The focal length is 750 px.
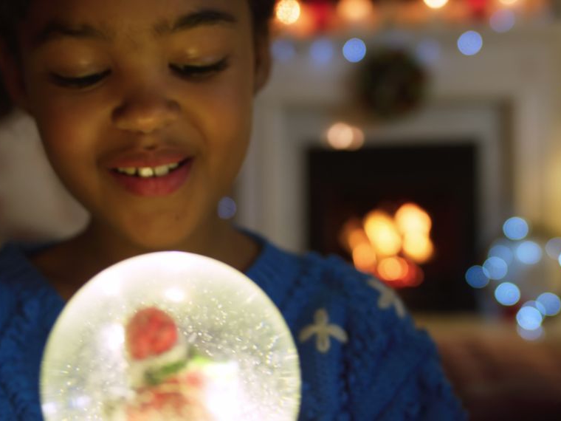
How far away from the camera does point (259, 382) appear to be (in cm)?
37

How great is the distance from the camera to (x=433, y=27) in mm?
3127

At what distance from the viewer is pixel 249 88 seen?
23.5 inches

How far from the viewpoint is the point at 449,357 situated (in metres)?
1.48

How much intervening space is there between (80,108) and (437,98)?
2.83 meters

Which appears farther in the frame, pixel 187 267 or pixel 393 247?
pixel 393 247

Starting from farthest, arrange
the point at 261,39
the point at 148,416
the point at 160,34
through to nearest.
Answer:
the point at 261,39
the point at 160,34
the point at 148,416

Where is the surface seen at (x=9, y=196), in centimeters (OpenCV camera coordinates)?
(-74, -4, 200)

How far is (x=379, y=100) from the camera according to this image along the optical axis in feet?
10.4

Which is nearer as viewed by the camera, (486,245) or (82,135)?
(82,135)

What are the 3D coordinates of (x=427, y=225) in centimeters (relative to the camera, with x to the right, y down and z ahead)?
(64, 7, 329)

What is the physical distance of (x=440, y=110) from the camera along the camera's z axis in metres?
3.27

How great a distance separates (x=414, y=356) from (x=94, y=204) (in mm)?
282

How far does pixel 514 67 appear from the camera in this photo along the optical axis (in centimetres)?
317

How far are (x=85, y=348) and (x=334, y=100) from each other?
296 cm

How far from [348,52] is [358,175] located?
0.54 metres

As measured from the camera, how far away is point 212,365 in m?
0.35

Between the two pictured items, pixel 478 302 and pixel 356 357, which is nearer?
pixel 356 357

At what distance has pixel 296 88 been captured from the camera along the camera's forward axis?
3223 millimetres

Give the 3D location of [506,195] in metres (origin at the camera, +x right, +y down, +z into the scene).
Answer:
(0.96, -0.06, 3.25)

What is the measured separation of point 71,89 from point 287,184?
279 centimetres

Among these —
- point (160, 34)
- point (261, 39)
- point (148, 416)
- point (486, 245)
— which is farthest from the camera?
point (486, 245)

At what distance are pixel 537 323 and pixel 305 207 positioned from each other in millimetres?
1066
